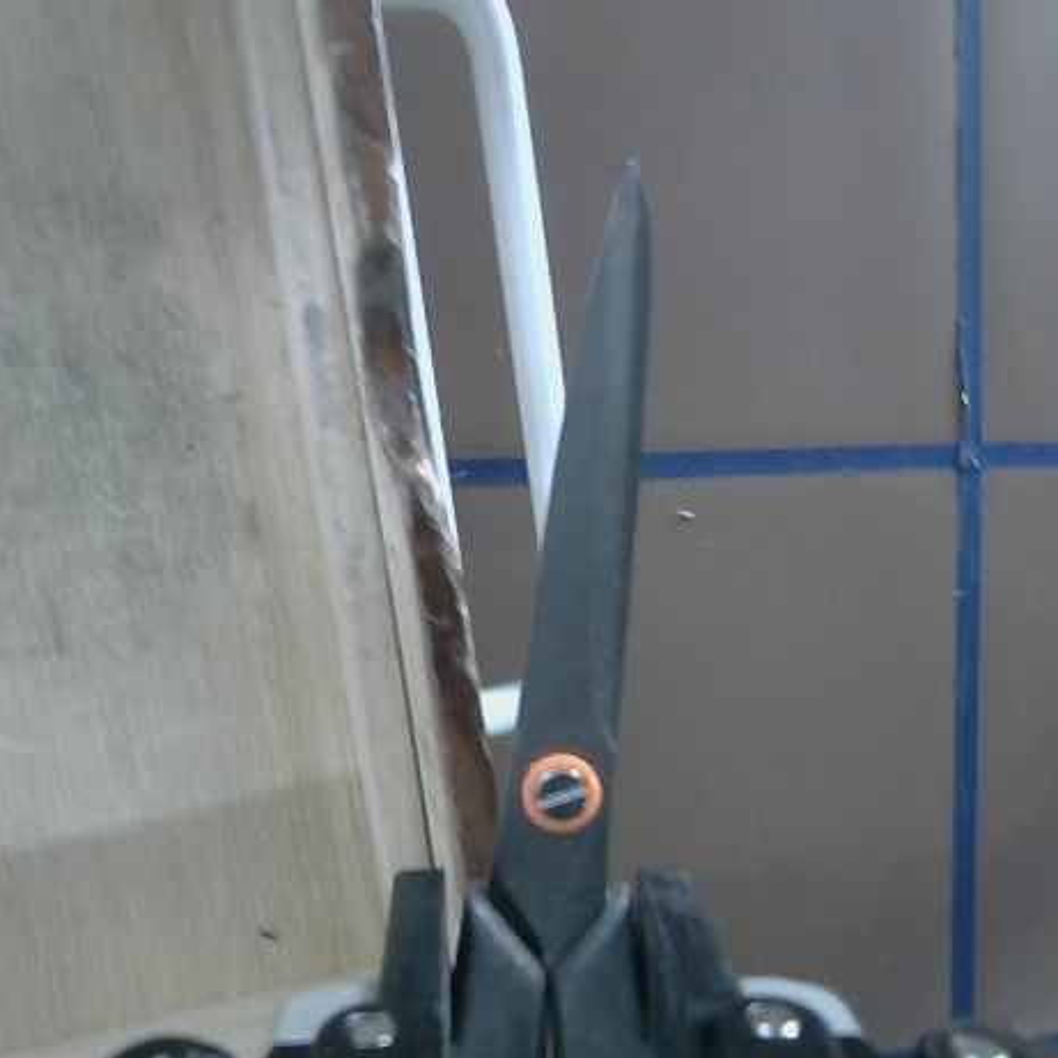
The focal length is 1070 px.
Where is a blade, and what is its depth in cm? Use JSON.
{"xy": [545, 889], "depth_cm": 14.3}
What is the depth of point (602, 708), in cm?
14.3
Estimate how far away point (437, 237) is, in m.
0.372
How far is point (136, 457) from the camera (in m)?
0.251
